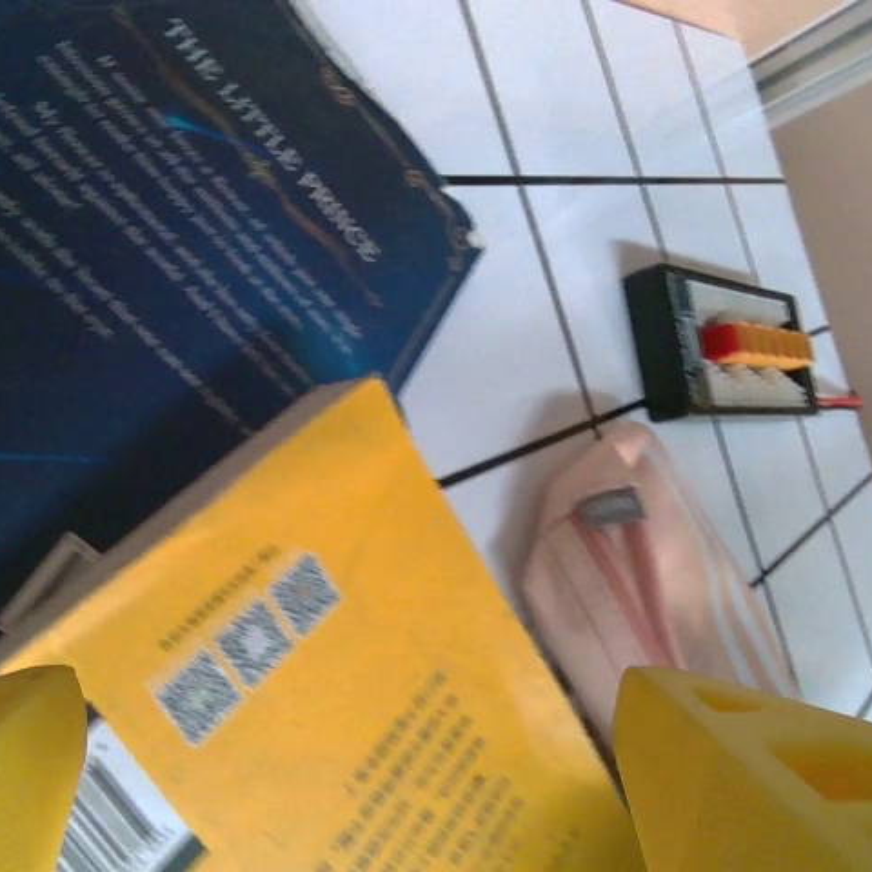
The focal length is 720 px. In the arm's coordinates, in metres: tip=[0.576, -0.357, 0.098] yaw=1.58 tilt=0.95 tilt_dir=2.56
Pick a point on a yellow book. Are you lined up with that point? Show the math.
Yellow book: at (313, 676)
Going straight down, the gripper lands at: (166, 685)
Offset right in the image ≈ 0.034 m
Offset up in the image ≈ 0.001 m
Image right, in the arm's axes = (cos(yaw), sin(yaw)) = (cos(1.58), sin(1.58)) = (-0.009, 1.000)
Image up, in the arm's axes = (-sin(yaw), cos(yaw)) = (-1.000, -0.009)
Move = offset right × image right + offset up × image up = 0.034 × (-0.009, 1.000) + 0.001 × (-1.000, -0.009) = (-0.001, 0.034) m
Target = tip + move = (0.576, -0.357) + (-0.001, 0.034) = (0.575, -0.323) m
Distance to move = √((-0.001)² + 0.034²) = 0.034 m
Lined up (within 0.02 m)? 0.034 ≥ 0.02, so no
